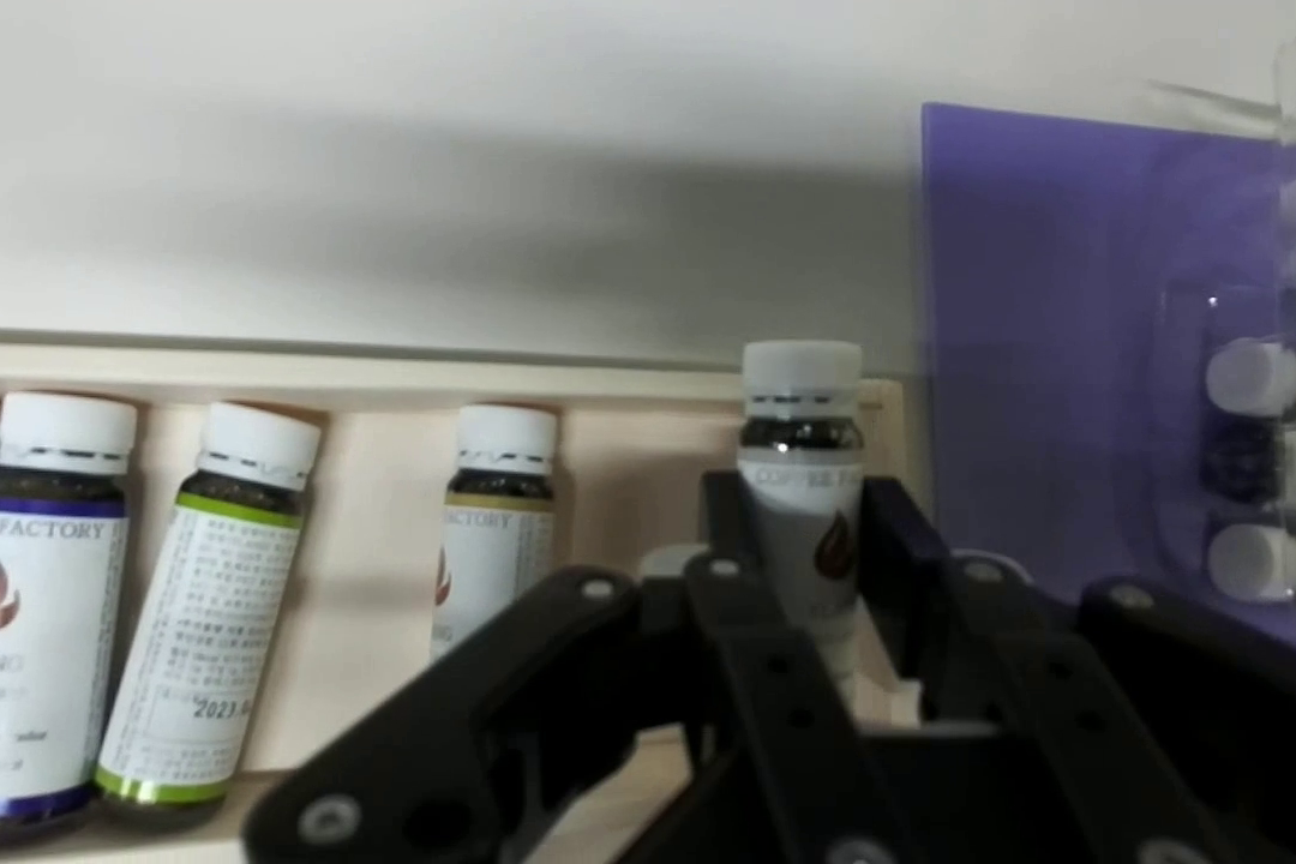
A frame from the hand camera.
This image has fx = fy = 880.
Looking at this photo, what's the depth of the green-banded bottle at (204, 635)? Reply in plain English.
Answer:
From the lens, the green-banded bottle at (204, 635) is about 16.8 cm away.
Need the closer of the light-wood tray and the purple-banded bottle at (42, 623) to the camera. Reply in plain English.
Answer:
Between the light-wood tray and the purple-banded bottle at (42, 623), the one that comes first in depth is the purple-banded bottle.
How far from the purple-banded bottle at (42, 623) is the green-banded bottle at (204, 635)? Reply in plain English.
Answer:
A straight line from the green-banded bottle at (204, 635) to the purple-banded bottle at (42, 623) would be 2.7 cm long.
